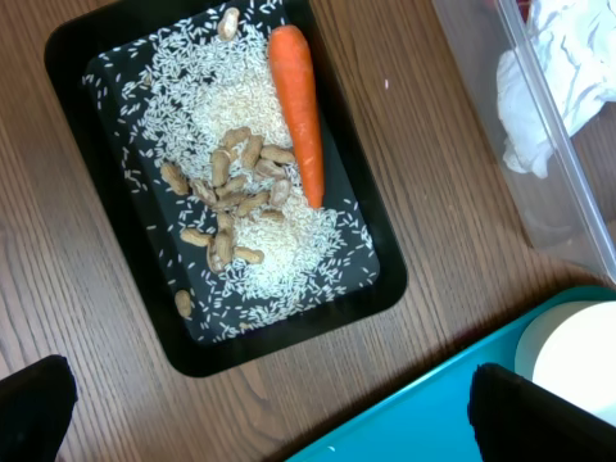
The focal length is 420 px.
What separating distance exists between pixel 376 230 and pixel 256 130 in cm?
12.1

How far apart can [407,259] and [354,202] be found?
64 millimetres

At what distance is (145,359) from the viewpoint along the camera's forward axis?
0.335m

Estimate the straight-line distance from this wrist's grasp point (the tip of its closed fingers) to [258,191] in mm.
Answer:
242

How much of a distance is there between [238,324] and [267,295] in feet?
0.111

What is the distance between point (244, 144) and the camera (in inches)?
12.64

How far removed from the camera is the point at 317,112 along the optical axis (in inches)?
12.25

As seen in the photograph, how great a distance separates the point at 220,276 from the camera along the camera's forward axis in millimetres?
331

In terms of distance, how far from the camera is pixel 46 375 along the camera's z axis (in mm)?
80

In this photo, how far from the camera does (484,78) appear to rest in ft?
1.025

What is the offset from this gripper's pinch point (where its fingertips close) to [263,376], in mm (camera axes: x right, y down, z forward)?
(-28, 87, 250)

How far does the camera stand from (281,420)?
34.9cm

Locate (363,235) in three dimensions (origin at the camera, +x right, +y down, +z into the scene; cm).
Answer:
(4.4, 0.4, 33.8)

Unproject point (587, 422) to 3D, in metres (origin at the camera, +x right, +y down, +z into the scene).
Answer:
(0.044, 0.031, 0.070)

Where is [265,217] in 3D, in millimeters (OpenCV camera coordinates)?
(-34, -10, 325)

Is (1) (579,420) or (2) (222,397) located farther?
(2) (222,397)

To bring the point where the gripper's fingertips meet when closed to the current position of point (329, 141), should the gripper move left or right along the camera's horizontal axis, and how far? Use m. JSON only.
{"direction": "right", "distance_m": 0.025}

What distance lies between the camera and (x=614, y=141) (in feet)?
1.146

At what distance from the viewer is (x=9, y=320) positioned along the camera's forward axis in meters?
0.323

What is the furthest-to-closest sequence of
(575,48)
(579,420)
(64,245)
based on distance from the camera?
(64,245), (575,48), (579,420)

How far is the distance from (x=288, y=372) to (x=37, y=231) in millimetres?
235

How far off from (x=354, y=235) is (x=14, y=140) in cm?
28.2

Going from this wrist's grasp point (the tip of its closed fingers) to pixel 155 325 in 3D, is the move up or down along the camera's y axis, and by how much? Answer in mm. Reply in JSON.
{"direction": "down", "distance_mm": 35}

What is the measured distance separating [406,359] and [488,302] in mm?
82

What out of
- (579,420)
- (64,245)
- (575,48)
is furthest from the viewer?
(64,245)

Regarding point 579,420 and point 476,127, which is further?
point 476,127

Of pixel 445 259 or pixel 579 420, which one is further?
pixel 445 259
